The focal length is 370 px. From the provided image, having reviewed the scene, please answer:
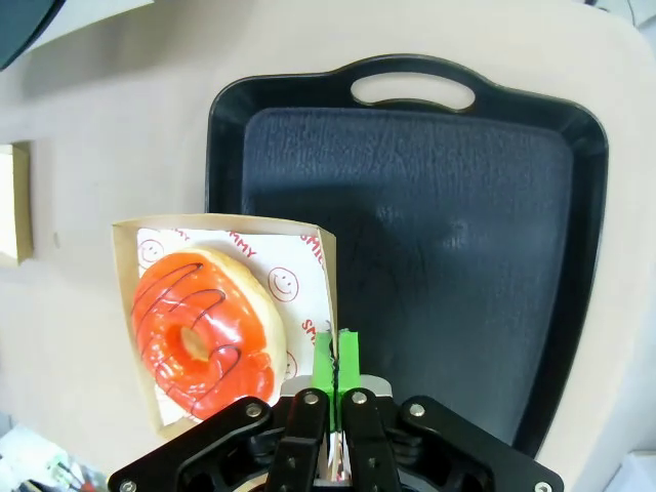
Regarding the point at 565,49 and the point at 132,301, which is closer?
the point at 132,301

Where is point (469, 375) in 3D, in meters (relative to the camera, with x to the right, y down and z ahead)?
(0.112, 0.097, 0.272)

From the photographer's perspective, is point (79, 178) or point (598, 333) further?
point (79, 178)

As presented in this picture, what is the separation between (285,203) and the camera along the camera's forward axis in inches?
10.76

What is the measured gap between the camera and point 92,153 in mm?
305

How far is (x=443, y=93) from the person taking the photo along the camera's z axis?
233 mm

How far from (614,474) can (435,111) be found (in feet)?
1.383

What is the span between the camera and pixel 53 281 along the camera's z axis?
350 mm

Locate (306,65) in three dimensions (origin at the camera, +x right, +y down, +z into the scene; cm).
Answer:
(-1.7, -14.3, 25.5)

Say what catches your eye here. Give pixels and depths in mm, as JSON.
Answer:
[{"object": "red donut", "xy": [206, 328], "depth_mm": 159}]

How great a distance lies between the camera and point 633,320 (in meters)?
0.240

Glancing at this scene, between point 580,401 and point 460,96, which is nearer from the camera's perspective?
point 460,96

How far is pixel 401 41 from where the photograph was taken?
240 mm

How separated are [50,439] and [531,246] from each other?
709 mm

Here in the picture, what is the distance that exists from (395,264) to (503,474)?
20.4 centimetres

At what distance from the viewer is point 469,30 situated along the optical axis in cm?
22.7

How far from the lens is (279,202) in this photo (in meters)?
0.274

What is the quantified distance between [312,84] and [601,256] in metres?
0.255
